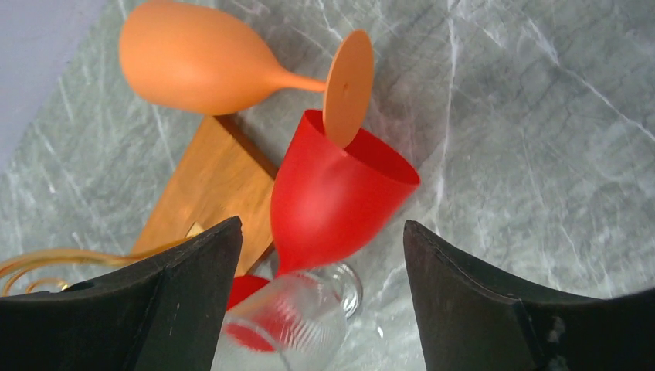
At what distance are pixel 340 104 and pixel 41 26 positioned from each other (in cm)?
36.6

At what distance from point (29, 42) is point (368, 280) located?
0.435 meters

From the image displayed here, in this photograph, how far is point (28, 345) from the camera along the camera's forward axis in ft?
0.166

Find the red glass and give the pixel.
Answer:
(332, 193)

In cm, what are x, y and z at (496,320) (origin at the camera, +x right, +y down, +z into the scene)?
(3.1, 2.6, 6.4)

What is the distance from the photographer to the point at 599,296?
20.7 centimetres

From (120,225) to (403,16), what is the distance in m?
0.388

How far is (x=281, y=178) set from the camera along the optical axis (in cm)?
21.2

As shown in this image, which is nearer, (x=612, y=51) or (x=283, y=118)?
(x=612, y=51)

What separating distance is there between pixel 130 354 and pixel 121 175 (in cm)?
38.0

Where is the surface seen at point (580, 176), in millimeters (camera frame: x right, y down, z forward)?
(151, -4, 202)

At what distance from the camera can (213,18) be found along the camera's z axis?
22.9 cm

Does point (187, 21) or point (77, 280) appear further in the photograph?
point (77, 280)

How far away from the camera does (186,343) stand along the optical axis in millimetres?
96

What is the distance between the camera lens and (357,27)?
0.809ft

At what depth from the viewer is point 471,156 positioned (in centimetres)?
22.7

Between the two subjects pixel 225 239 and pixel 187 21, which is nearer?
pixel 225 239

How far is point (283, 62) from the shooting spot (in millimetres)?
276
